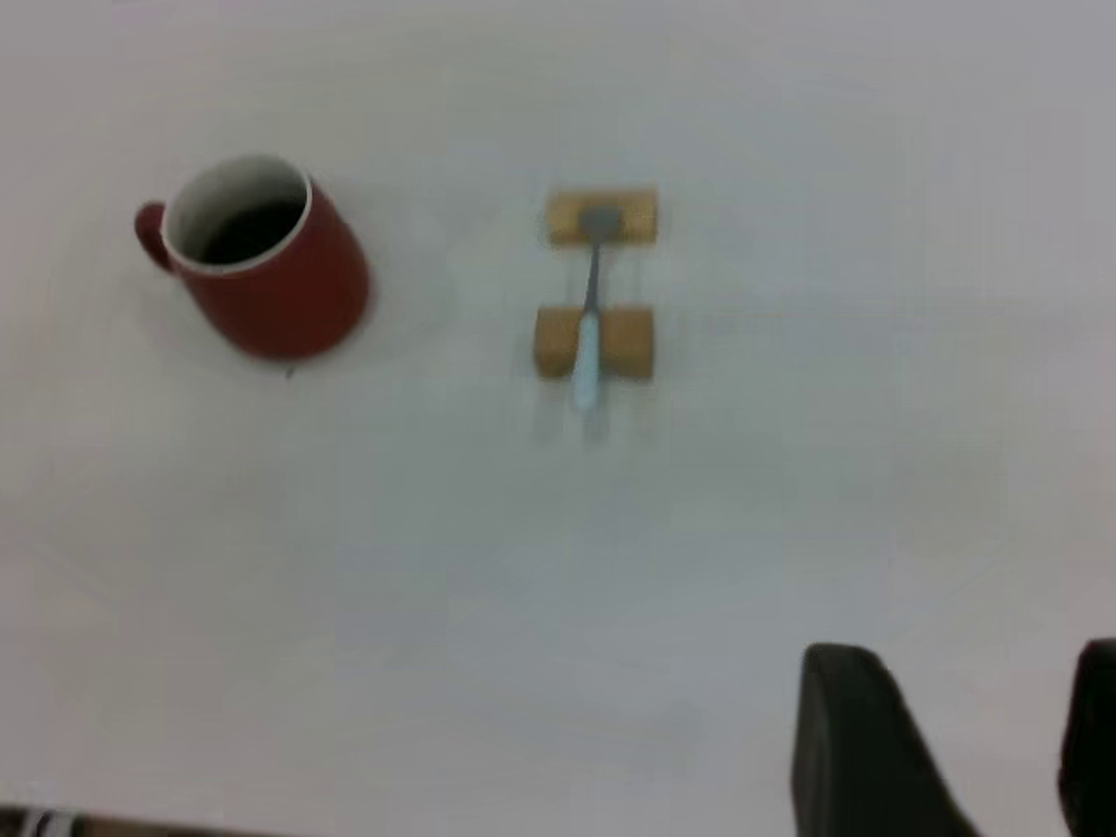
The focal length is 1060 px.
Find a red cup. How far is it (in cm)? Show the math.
Location: (285, 304)
Edge pixels: (194, 178), (342, 338)
Apparent size = sqrt((342 - 194)^2 + (338 - 178)^2) = 218 px
True size: about 11.3 cm
Depth = focal length * true size / apparent size = 1060 * 11.3 / 218 = 54.9 cm
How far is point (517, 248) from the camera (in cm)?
60.8
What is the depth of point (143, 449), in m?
0.574
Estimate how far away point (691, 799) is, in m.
0.456
